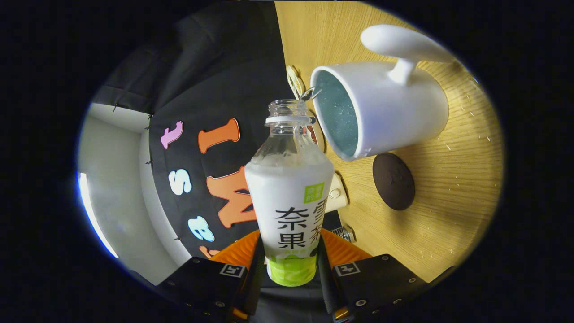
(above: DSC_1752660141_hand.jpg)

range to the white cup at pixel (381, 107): 3 inches
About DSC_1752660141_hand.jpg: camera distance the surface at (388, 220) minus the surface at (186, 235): -21 inches
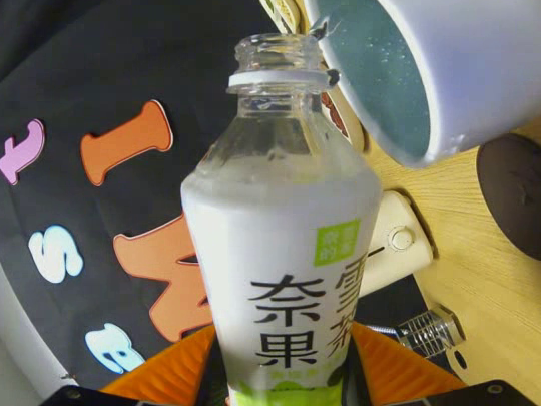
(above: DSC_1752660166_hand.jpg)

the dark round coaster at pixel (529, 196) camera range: 8 inches
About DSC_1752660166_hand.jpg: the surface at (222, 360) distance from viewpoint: 5 inches
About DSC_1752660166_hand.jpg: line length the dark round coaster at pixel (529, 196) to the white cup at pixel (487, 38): 8 inches
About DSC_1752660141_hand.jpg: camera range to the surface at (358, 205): 16 inches
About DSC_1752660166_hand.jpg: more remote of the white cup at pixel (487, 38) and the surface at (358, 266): the surface at (358, 266)
